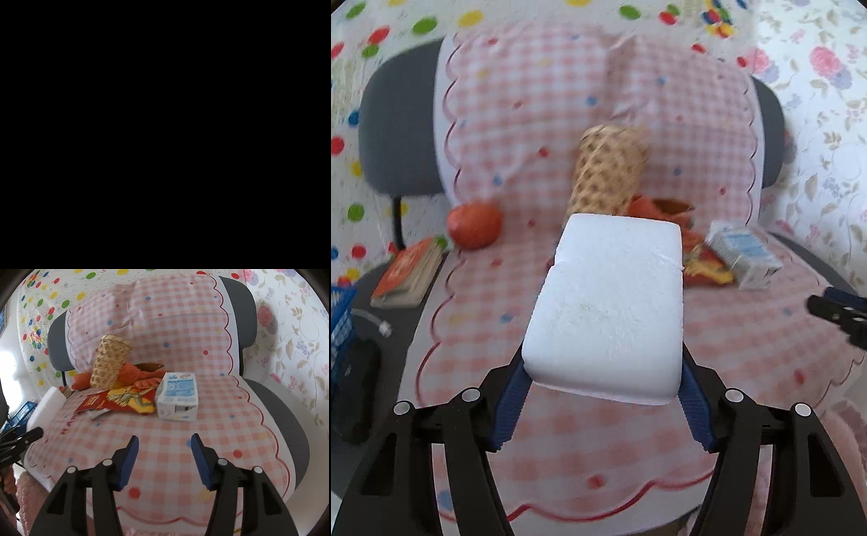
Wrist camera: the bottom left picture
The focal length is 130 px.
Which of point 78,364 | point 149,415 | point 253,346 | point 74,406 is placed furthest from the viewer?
point 253,346

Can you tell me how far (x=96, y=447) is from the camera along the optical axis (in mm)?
176

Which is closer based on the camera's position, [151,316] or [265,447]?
[265,447]

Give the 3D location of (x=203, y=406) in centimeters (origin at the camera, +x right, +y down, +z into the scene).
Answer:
(7.8, -0.2, 24.5)

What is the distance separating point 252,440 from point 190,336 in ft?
0.985

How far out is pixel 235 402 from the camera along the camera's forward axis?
23.9 centimetres

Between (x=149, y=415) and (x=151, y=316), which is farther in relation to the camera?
(x=151, y=316)

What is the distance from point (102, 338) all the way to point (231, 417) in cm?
34.1

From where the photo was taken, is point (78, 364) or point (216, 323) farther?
point (78, 364)

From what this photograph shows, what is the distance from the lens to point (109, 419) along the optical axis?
225 mm

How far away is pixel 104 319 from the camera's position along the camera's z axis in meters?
0.282

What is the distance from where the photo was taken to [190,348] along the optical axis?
332mm

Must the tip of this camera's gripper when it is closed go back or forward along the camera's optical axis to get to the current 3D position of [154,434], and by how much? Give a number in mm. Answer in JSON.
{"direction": "forward", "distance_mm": 68}

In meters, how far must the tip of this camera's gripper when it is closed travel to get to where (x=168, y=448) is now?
0.052

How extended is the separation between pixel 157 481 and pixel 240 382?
0.318 metres

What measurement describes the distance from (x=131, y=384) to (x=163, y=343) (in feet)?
0.493

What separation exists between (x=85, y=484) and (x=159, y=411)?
165mm

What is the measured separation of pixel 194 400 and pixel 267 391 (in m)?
0.228

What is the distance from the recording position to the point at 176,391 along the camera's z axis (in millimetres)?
223

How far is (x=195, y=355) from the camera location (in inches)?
13.47

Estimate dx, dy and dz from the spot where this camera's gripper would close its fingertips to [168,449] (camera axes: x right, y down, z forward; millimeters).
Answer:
(5, 24, 45)

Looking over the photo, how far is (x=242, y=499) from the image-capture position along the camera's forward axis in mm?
98

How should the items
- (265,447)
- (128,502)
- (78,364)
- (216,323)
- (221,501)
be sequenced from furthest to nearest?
(78,364) > (216,323) > (265,447) > (128,502) > (221,501)

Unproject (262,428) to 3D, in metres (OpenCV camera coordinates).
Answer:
(0.173, 0.036, 0.172)

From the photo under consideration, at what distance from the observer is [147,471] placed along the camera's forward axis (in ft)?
0.489

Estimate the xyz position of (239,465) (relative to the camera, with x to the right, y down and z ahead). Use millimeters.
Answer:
(102, 79, 137)

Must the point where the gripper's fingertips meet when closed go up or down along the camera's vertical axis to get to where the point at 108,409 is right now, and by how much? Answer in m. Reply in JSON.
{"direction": "up", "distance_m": 0.033}
